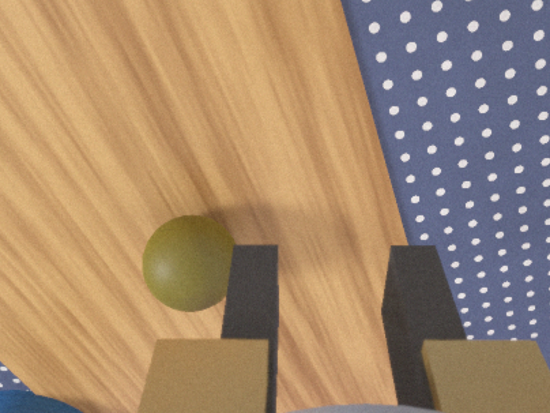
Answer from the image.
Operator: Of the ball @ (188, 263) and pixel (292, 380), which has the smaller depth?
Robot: ball @ (188, 263)
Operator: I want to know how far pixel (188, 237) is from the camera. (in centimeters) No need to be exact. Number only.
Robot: 22
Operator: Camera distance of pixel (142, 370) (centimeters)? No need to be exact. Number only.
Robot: 31
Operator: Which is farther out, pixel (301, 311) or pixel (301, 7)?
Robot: pixel (301, 311)
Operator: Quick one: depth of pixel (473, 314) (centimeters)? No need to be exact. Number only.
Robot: 29
